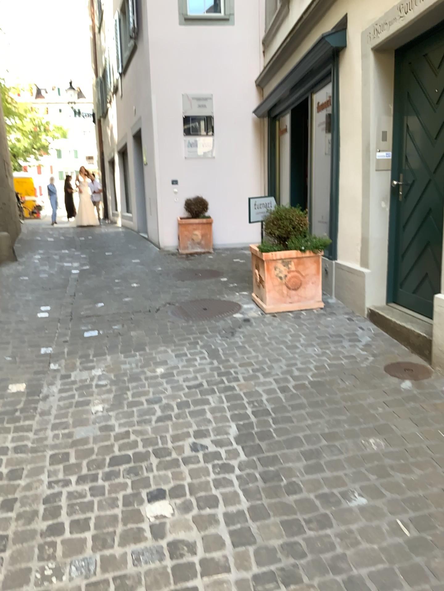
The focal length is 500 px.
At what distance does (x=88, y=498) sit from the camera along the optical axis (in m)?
2.14

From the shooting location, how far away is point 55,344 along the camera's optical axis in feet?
13.1

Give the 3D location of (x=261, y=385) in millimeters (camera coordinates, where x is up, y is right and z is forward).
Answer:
(-570, 238, 3084)

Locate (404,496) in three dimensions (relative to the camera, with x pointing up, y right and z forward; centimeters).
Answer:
(-85, 76, 207)

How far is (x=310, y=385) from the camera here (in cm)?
305

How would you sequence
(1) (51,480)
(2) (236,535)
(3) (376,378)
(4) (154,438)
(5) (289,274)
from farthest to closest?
(5) (289,274) → (3) (376,378) → (4) (154,438) → (1) (51,480) → (2) (236,535)

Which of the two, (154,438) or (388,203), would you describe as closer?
(154,438)

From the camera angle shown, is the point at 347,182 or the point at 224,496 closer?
the point at 224,496

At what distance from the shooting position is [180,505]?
2.08m

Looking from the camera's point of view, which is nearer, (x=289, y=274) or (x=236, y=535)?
(x=236, y=535)

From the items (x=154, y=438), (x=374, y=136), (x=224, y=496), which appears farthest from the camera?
(x=374, y=136)

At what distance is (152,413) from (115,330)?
1.59 meters

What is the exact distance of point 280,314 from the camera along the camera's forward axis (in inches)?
177

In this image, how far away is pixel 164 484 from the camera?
2207 millimetres

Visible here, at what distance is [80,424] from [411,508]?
5.60 ft

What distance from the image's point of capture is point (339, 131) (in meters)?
4.54

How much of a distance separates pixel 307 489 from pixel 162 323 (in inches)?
98.7

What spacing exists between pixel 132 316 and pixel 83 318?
45 cm

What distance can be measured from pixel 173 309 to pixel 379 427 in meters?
2.64

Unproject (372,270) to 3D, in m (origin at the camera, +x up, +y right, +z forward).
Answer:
(0.20, 1.24, 4.13)

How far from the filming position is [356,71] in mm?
4117

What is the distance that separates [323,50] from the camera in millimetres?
4789

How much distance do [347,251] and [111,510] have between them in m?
3.24
